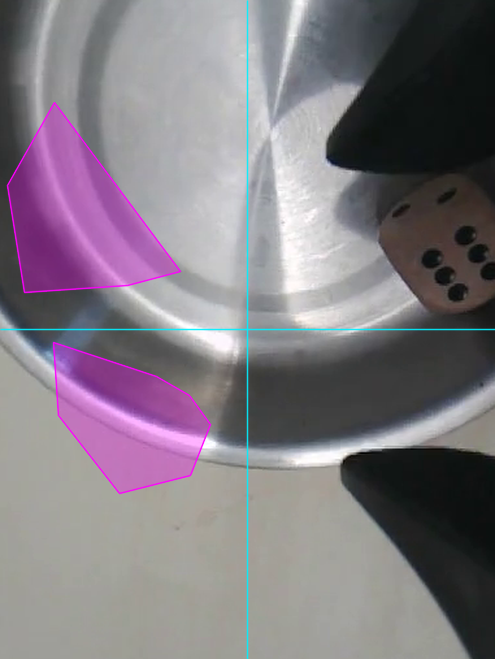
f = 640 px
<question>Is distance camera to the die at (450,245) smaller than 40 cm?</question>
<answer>Yes</answer>
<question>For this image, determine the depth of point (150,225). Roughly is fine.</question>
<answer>Seen from the camera, point (150,225) lies at a depth of 20 cm.</answer>
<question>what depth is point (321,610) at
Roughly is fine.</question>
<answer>In camera coordinates, point (321,610) has a depth of 27 cm.</answer>
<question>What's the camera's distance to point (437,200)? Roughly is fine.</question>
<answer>The camera sees point (437,200) at a depth of 17 cm.</answer>
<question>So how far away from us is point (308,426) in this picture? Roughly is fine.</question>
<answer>Looking through the camera, point (308,426) is about 19 cm away.</answer>
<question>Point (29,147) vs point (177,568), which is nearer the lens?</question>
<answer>Comparing point (29,147) with point (177,568), the nearer to the camera is point (29,147).</answer>
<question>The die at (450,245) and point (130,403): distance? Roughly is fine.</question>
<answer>The distance separating the die at (450,245) and point (130,403) is roughly 10 cm.</answer>
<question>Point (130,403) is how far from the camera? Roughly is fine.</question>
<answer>Point (130,403) sits 18 cm from the camera.</answer>
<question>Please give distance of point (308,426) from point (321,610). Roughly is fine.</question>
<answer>Measured point to point, point (308,426) and point (321,610) are 12 cm apart.</answer>
